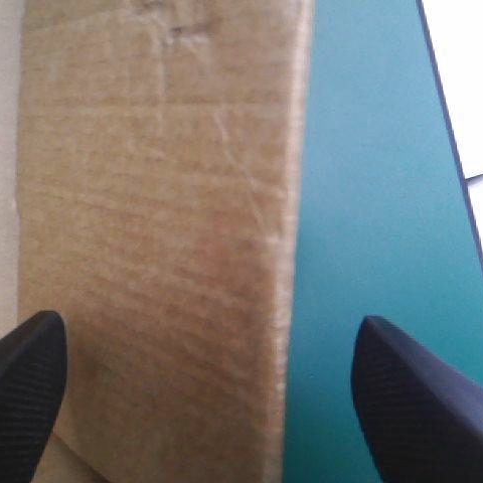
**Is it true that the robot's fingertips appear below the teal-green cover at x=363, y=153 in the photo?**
Yes.

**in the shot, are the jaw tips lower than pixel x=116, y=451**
No.

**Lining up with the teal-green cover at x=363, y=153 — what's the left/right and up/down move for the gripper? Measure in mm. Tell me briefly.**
Roughly 59 millimeters right and 29 millimeters up.

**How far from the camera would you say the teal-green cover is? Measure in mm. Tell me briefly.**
Somewhere near 189 millimeters.

